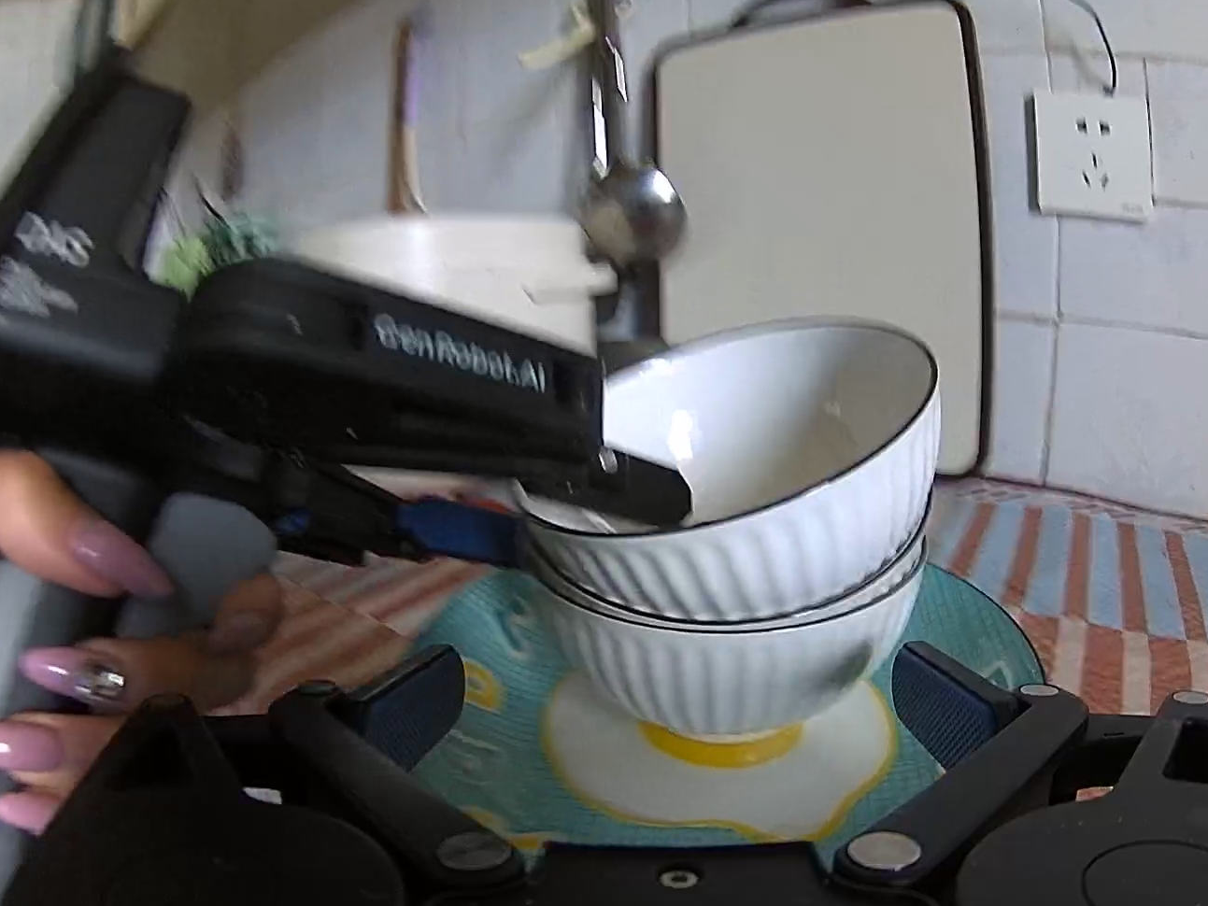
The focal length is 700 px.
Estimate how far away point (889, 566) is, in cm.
15.8
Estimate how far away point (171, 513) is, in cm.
11.7
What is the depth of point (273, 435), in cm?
12.0
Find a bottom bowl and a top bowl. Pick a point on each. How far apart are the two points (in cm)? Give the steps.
Bottom bowl: at (699, 685), depth ≈ 16.2 cm
Top bowl: at (803, 431), depth ≈ 21.8 cm
Gap across the image ≈ 7.4 cm
Depth gap = 21.8 - 16.2 = 5.6 cm
Distance = √(gap across the image² + depth gap²) = √(7.4² + 5.6²) = 9.3 cm
